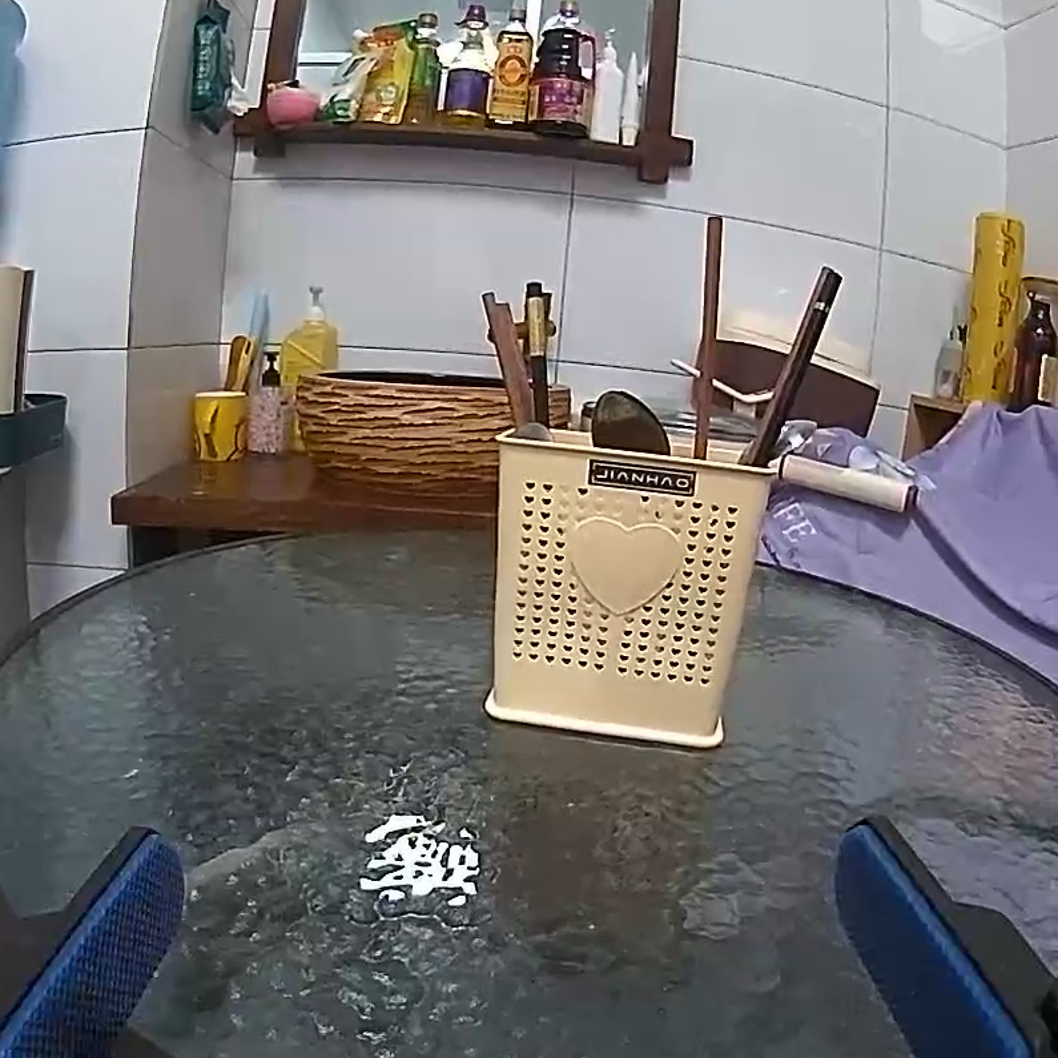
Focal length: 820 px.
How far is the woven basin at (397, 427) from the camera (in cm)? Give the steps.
Real span ≈ 13.5 cm
Opposite edges: (400, 481), (404, 372)
Span in the image = √((404 - 400)² + (481 - 372)²) = 109 px
Depth = focal length × real span / span in the image = 820 × 13.5 / 109 = 101.6 cm
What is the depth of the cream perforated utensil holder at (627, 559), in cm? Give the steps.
Real span ≈ 13.0 cm
Opposite edges: (496, 569), (743, 608)
Span in the image = √((743 - 496)² + (608 - 569)²) = 250 px
Depth = focal length × real span / span in the image = 820 × 13.0 / 250 = 42.6 cm
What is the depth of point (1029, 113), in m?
1.163
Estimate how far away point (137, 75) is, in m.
0.824
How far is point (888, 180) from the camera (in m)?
1.284
